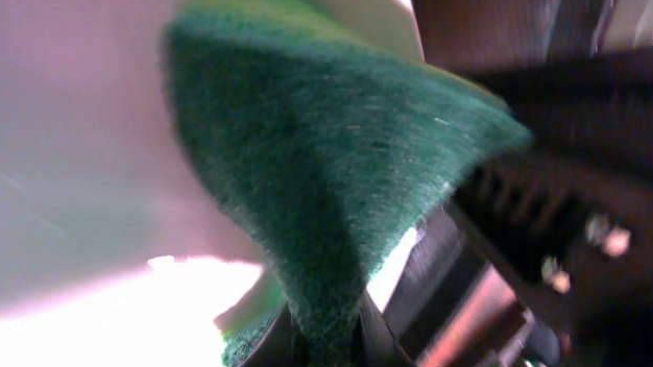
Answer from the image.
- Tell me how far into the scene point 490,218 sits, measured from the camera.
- 3.9 inches
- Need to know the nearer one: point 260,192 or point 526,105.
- point 526,105
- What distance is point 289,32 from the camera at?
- 3.2 inches
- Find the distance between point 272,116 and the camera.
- 3.4 inches
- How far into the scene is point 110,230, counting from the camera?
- 3.0 inches
